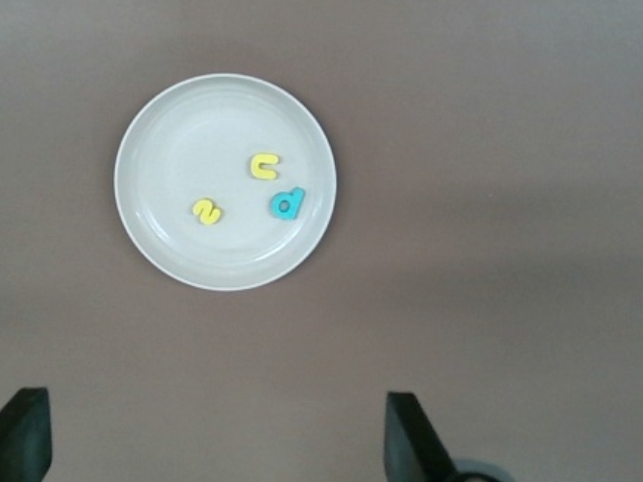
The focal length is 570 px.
gripper pushed 49 centimetres where it points... still short of the plate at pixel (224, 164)? Return a boolean.
False
Using the camera on the wrist, should the hand be nudged up or down to point right at the plate?
Up
